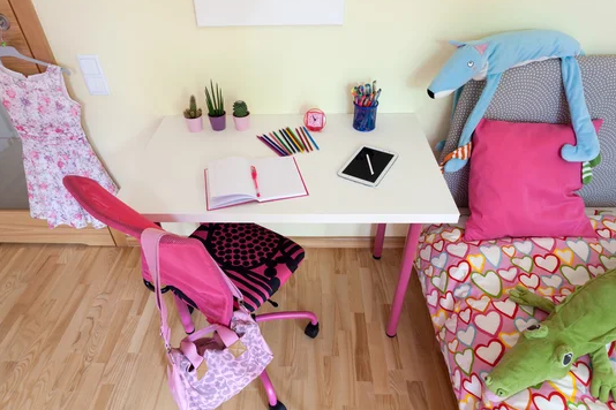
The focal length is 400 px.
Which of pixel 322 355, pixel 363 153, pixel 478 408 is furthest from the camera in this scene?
pixel 322 355

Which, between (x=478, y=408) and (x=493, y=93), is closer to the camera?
(x=478, y=408)

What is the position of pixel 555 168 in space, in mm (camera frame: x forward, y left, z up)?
(1344, -819, 121)

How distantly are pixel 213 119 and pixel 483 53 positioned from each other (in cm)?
92

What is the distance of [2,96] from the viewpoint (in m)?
1.44

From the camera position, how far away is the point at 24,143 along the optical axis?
1.56 metres

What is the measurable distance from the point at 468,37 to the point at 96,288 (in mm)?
1869

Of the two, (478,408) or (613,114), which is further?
(613,114)

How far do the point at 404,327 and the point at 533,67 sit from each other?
3.55ft

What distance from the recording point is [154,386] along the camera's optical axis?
4.86 ft

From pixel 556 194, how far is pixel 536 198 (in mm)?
67

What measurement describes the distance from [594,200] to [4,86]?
225 centimetres

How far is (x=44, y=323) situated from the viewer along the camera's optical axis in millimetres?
1673

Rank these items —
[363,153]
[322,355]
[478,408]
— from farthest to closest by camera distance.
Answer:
[322,355]
[363,153]
[478,408]

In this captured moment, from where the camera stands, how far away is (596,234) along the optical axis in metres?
1.40

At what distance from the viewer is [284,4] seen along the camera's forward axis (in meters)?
1.32

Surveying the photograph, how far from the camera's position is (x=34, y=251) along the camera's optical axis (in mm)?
1983

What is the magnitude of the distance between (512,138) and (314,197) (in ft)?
2.35

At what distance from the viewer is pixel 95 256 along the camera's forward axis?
1962 mm

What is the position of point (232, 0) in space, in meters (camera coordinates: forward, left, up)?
(1.31, 0.25, 0.68)

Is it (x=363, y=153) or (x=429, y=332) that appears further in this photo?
(x=429, y=332)

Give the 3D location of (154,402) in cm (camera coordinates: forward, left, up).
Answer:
(144, 56, -71)

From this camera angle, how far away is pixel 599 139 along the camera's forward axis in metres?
1.42
